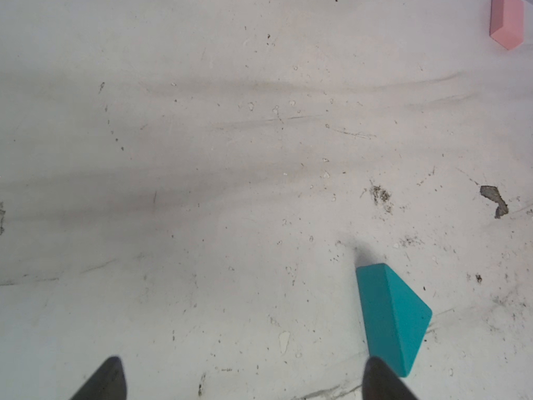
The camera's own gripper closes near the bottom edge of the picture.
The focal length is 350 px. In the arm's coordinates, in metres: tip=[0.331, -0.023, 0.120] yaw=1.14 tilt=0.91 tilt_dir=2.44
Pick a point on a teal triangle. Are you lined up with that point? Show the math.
Teal triangle: at (398, 316)
Where the gripper would land if lowered vertically: (180, 360)
Gap right in the image ~ 0.119 m
Gap up in the image ~ 0.019 m
Image right, in the arm's axes = (cos(yaw), sin(yaw)) = (cos(1.14), sin(1.14)) = (0.418, 0.909)
Image up, in the arm's axes = (-sin(yaw), cos(yaw)) = (-0.909, 0.418)
Move = gap right * image right + gap up * image up = 0.119 * (0.418, 0.909) + 0.019 * (-0.909, 0.418) = (0.032, 0.116) m
Target = tip + move = (0.331, -0.023) + (0.032, 0.116) = (0.363, 0.093) m
Distance to move = sqrt(0.032**2 + 0.116**2) = 0.120 m
Lined up (within 0.02 m)? 0.120 >= 0.02, so no
